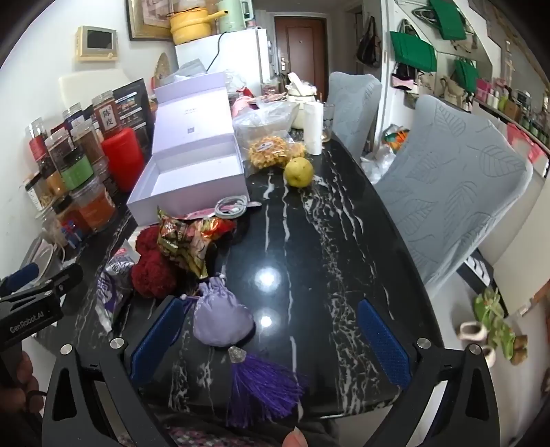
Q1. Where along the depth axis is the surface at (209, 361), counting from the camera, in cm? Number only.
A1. 19.1

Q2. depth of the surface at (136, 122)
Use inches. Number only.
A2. 17.5

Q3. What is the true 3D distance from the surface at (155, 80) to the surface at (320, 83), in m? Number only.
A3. 3.633

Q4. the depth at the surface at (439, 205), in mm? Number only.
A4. 399

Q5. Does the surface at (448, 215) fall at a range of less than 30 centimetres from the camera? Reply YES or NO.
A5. NO

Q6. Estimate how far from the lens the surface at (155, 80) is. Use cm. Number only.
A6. 56.3

